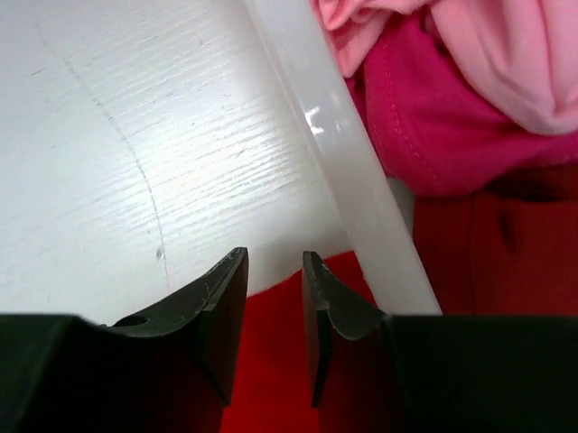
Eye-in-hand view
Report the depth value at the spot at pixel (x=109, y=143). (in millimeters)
The spot at pixel (x=109, y=143) sits about 188 mm away.
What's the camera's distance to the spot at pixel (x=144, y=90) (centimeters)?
About 18.7 cm from the camera.
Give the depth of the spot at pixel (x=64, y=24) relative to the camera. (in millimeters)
Estimated at 185 mm.
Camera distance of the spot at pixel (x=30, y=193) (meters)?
Roughly 0.190 m.
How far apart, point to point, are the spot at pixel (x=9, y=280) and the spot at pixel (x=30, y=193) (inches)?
My estimate is 2.0 in.
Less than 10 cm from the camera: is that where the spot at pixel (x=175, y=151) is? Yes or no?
no
